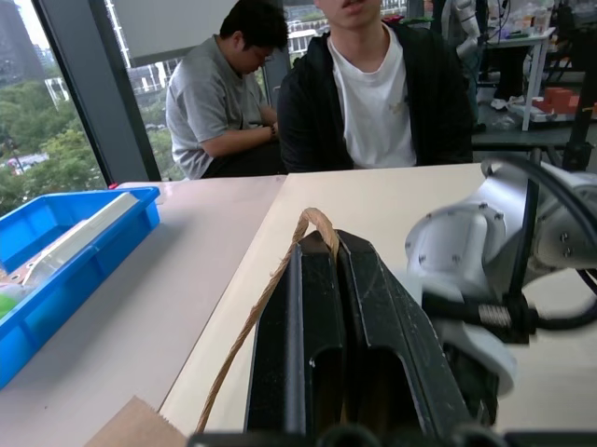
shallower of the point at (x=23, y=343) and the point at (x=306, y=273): point at (x=306, y=273)
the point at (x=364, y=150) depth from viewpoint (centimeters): 91
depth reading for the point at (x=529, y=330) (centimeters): 17
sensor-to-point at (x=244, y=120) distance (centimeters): 130
